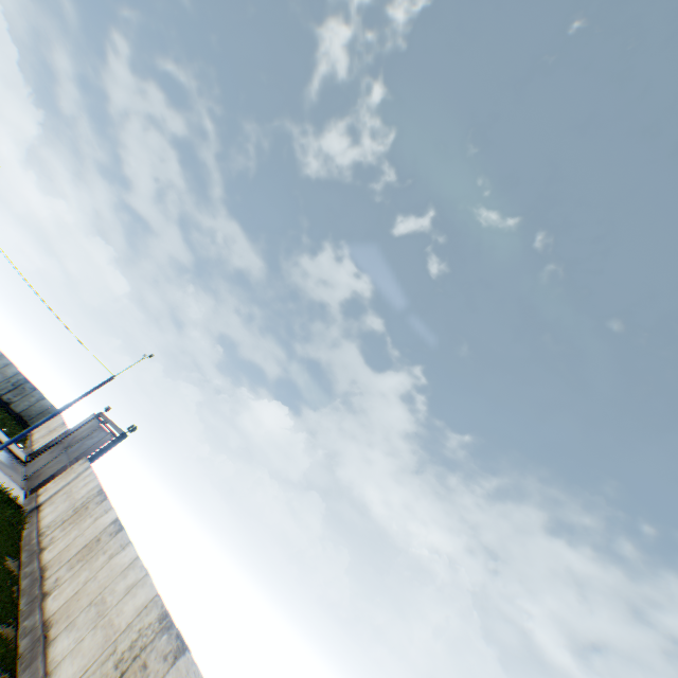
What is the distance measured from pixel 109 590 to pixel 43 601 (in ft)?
10.8

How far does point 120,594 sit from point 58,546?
662 cm

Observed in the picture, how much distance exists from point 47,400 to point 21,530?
28.4m

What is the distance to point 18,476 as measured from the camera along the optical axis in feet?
79.0

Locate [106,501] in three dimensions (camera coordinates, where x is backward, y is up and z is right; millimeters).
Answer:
(-16094, -7720, -11039)

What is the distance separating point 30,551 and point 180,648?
485 inches

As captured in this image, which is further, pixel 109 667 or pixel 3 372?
pixel 3 372

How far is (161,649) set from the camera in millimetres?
8406

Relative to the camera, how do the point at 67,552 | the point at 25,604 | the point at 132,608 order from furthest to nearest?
the point at 67,552
the point at 25,604
the point at 132,608

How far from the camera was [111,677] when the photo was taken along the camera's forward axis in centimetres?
836

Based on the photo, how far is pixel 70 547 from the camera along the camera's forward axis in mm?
14109

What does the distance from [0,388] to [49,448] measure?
14.7m

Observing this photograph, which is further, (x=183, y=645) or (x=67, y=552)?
(x=67, y=552)

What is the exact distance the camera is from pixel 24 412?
37.5 m

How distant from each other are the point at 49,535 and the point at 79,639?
842 centimetres

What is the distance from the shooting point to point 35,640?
34.3ft

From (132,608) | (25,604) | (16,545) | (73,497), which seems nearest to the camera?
(132,608)

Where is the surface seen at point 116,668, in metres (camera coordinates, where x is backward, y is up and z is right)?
(-8.50, -8.27, -5.59)

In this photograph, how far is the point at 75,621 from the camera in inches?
412

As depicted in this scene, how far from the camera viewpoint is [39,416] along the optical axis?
3831cm

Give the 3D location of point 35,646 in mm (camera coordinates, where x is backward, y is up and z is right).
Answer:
(-10234, -9291, -9163)

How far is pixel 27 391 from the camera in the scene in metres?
37.7

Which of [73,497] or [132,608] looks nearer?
[132,608]
